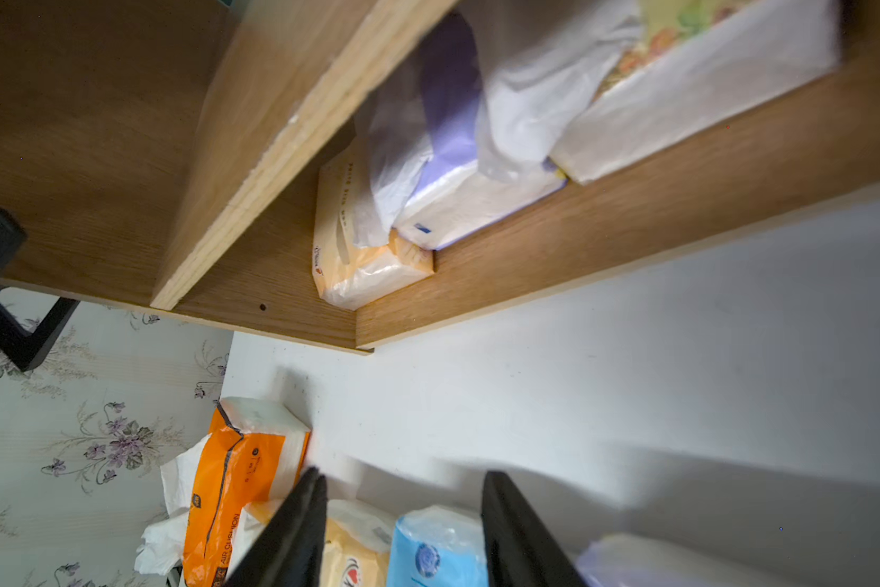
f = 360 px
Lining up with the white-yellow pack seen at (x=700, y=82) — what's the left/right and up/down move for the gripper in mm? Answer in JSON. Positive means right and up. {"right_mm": 107, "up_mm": 93}
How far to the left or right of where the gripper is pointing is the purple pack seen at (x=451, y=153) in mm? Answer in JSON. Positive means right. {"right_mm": 26}
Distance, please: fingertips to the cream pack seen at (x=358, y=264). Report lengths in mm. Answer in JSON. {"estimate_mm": 175}
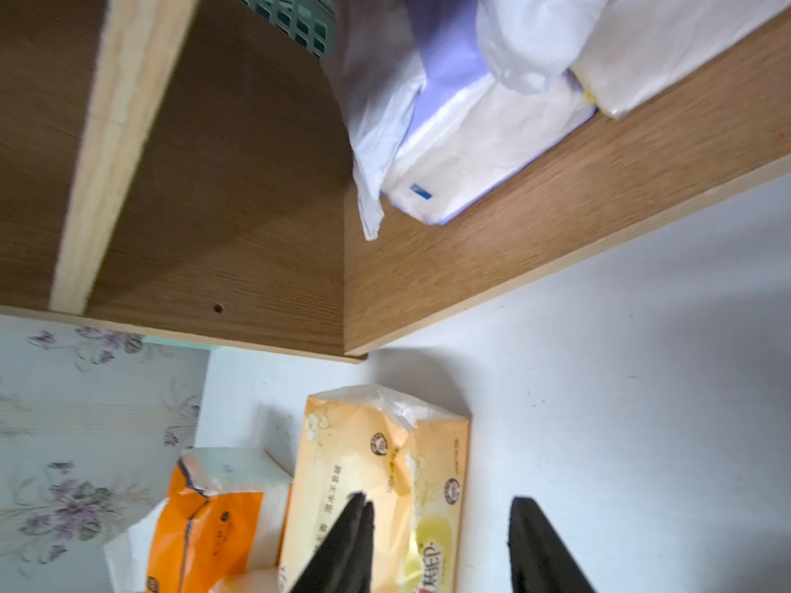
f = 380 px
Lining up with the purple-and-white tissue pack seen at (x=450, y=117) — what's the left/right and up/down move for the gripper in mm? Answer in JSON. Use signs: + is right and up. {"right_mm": 6, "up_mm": 84}
